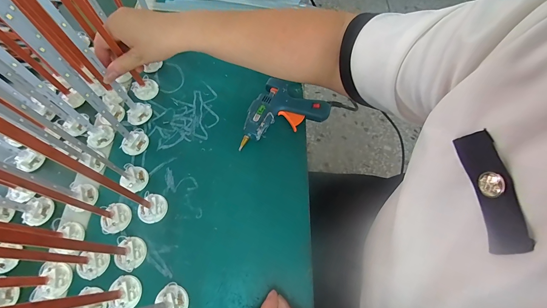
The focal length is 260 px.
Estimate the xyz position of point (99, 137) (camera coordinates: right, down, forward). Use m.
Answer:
(-0.263, -0.024, 0.388)

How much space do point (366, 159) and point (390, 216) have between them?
1.012 m

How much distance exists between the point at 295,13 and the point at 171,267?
351 millimetres

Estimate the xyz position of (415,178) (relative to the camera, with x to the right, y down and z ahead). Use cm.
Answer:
(12.0, 2.0, 22.6)

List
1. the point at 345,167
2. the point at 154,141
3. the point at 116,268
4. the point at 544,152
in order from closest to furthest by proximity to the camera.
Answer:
the point at 544,152, the point at 116,268, the point at 154,141, the point at 345,167

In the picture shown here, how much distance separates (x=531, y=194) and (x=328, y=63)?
0.242 m

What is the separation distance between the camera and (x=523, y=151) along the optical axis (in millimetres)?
168

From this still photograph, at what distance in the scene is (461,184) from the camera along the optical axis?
0.195 m

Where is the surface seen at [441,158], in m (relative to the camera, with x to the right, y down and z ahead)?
(0.129, 0.003, 0.206)

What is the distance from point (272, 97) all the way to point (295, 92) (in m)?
0.058

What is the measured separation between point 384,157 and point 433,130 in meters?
1.056

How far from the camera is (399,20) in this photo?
0.881ft

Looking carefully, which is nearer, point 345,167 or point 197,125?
point 197,125

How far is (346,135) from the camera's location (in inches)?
48.53

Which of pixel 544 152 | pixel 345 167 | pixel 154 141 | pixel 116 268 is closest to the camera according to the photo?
pixel 544 152

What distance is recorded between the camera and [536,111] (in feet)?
0.527

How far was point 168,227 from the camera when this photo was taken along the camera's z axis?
1.150 feet

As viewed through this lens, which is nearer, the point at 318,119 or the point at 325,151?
the point at 318,119

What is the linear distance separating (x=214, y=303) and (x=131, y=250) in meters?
0.122

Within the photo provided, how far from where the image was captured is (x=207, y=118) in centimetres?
42.1

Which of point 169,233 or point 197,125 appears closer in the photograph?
point 169,233

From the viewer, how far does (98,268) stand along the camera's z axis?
1.046 feet

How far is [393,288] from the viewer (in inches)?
8.72
